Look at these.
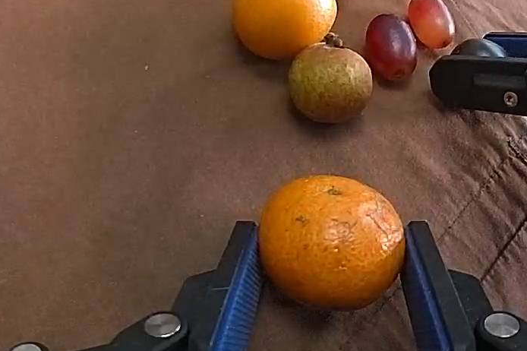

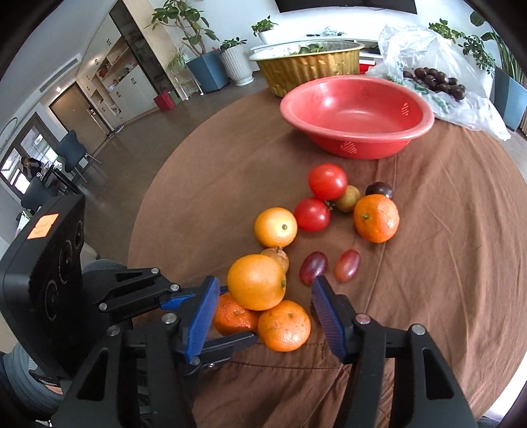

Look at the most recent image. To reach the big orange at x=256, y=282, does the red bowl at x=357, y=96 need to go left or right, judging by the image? left
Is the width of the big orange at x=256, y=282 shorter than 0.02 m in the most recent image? Nope.
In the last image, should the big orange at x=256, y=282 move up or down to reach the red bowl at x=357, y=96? up
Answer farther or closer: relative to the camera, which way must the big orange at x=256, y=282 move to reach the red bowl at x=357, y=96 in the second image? farther
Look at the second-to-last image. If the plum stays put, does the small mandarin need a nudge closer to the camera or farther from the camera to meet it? farther
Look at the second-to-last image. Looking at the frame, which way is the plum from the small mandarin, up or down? up
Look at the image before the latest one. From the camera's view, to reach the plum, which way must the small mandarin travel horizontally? right
